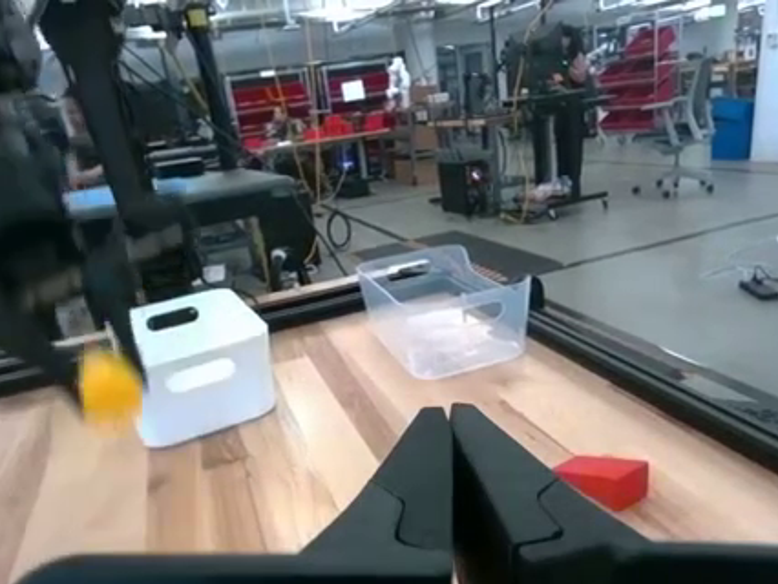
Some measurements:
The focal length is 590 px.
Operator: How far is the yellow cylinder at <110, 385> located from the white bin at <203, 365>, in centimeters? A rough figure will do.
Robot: approx. 20 centimeters
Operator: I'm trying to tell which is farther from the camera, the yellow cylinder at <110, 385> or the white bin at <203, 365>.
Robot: the white bin
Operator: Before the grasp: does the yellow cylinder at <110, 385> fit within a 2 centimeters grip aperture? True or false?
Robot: false
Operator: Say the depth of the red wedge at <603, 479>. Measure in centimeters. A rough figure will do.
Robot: approx. 38 centimeters
